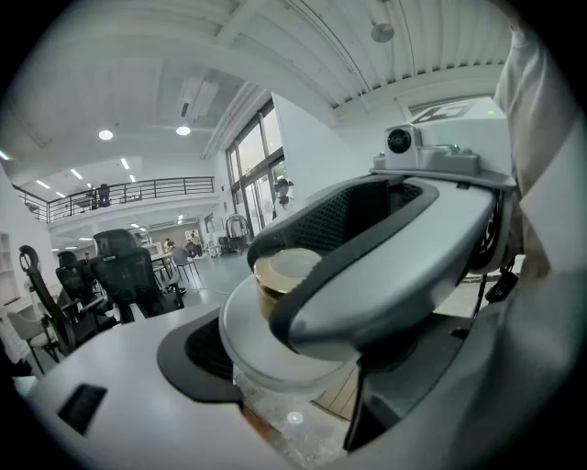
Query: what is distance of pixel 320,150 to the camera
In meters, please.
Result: about 2.20 m
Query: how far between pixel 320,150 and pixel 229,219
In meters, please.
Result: about 3.86 m
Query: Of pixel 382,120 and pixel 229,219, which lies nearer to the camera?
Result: pixel 382,120
